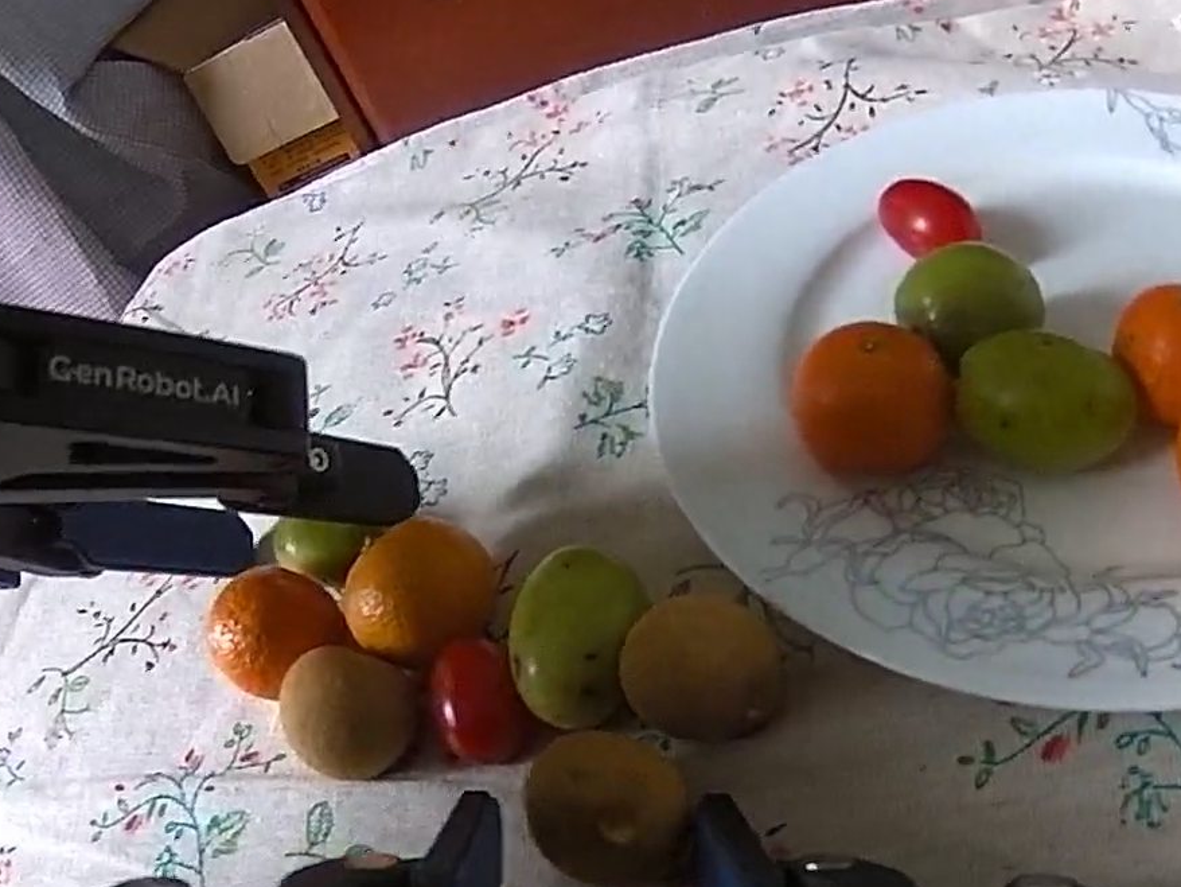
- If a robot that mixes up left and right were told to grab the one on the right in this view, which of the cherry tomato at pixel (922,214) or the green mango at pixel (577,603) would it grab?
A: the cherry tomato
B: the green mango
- B
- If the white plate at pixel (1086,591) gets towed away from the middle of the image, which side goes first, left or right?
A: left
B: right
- B
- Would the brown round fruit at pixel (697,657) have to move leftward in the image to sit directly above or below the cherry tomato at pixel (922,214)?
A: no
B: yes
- A
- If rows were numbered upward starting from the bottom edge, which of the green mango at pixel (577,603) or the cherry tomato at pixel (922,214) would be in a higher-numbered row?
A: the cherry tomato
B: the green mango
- A
